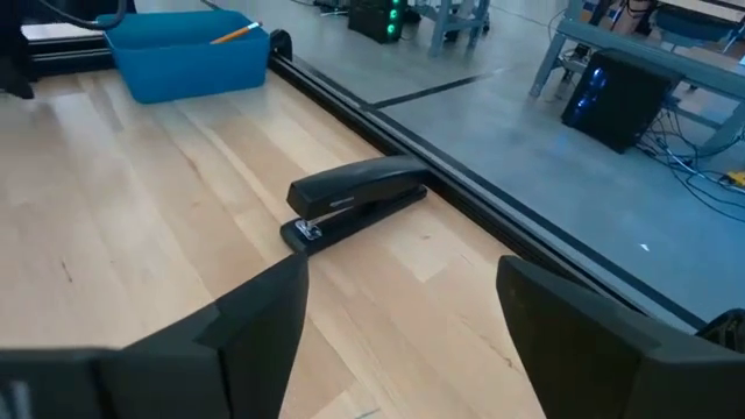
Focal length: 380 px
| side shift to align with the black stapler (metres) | left by 0.028 |
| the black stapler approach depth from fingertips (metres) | 0.204 |
